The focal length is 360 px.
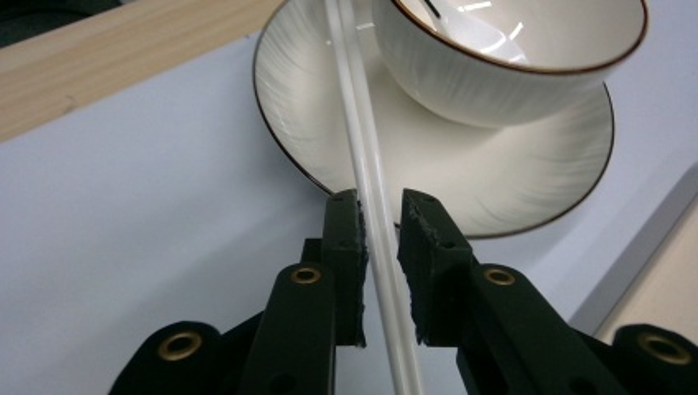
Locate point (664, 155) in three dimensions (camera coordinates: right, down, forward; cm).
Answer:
(18.8, -2.5, 21.1)

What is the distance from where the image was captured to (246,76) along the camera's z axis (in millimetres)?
207

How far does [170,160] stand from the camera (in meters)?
0.180

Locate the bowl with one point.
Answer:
(494, 56)

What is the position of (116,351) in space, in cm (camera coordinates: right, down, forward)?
(-9.4, 6.2, 14.2)

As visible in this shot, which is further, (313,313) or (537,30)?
(537,30)

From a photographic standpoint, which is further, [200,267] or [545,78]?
[200,267]

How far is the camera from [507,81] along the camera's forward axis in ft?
0.424

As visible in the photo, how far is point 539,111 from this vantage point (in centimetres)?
14.7

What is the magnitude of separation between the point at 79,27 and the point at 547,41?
288 mm

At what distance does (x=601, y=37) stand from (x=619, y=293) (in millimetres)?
120

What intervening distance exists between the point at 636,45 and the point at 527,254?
0.098m

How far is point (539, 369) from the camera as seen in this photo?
0.047 metres

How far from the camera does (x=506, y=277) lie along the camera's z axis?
0.069 m

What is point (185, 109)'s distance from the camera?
7.62 inches

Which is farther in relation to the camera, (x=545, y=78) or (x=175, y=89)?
(x=175, y=89)

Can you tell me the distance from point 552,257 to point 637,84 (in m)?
0.153

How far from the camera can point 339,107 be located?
0.197 m

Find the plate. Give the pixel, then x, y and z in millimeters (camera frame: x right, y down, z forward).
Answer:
[525, 173], at (91, -12, 184)
